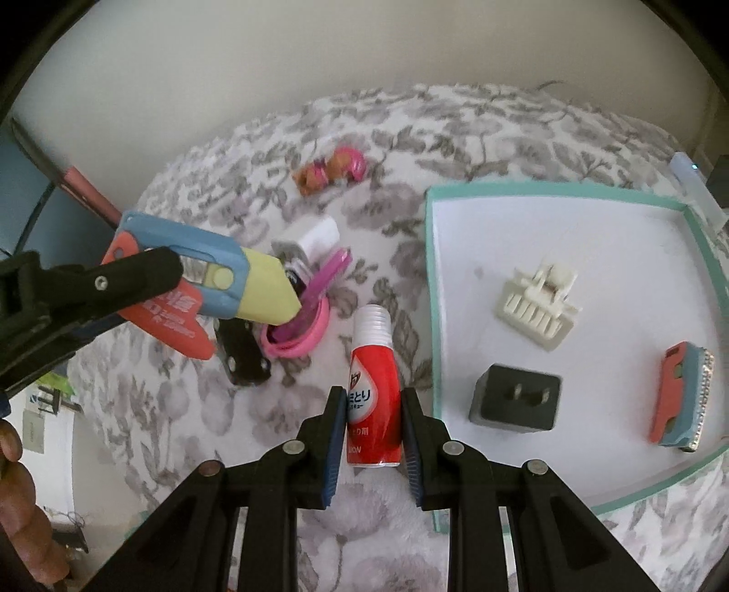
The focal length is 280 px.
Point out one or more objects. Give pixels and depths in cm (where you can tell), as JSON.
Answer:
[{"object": "teal-rimmed white tray", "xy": [431, 283], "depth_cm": 16.9}, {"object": "orange-blue clip", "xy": [684, 405]}, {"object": "black plug adapter", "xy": [517, 403], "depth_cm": 11.0}]

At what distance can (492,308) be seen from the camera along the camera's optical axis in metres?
0.18

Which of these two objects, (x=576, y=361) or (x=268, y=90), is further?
(x=268, y=90)

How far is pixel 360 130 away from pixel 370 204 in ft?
0.51

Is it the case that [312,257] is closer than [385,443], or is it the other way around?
[385,443]

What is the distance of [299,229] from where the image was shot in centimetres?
21.8

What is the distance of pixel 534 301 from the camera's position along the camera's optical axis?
0.13 meters

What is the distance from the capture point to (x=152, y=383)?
25.5 cm

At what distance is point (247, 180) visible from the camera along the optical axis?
342 millimetres

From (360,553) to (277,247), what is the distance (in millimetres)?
244

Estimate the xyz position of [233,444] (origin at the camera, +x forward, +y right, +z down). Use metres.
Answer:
(0.199, -0.114, 0.104)

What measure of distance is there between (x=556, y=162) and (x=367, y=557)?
1.259 feet

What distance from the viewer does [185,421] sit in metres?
0.22

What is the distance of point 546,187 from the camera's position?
0.17m

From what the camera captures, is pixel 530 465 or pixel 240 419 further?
pixel 240 419

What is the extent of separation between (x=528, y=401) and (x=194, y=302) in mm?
157

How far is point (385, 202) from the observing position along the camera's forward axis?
0.799 ft

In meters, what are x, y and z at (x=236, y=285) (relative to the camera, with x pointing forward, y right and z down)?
(0.122, -0.063, -0.017)
